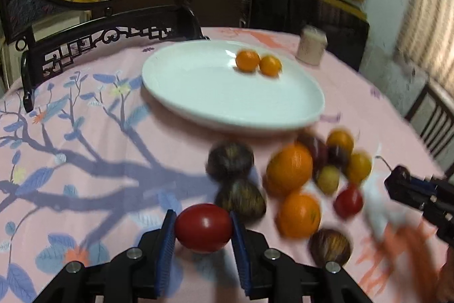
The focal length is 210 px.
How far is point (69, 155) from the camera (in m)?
0.190
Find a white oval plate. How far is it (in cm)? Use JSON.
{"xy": [202, 100], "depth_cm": 25.1}
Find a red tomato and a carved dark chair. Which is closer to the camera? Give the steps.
Red tomato: pixel (204, 227), depth ≈ 10.4 cm
Carved dark chair: pixel (101, 24), depth ≈ 29.4 cm
Compare the depths: 10.4 < 29.4
Answer: red tomato
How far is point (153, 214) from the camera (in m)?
0.156
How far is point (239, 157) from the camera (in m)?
0.175
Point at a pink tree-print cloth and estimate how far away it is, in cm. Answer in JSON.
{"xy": [35, 184], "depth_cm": 16.4}
